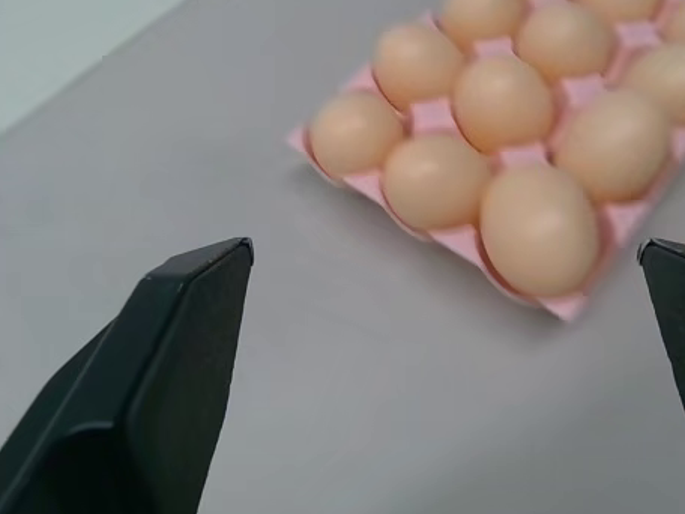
Find the distance between the point at (69, 74) and the camera.
A: 22.5cm
B: 33.2cm
B
What is the depth value of the point at (540, 278)?
A: 73.1cm
B: 19.2cm
C: 29.9cm
D: 46.8cm
B
Range to the point at (597, 265)?
A: 5.3cm
B: 10.3cm
C: 20.0cm
D: 38.6cm
C
Estimate the distance between the camera and the point at (365, 340).
A: 46.5cm
B: 201.2cm
C: 22.3cm
D: 96.7cm
C
what is distance of the point at (92, 175) to the camera
A: 28.7cm
B: 13.5cm
C: 41.9cm
D: 19.7cm
A
quick q: the point at (310, 128) under 10cm from the cam?
A: No
B: Yes
A
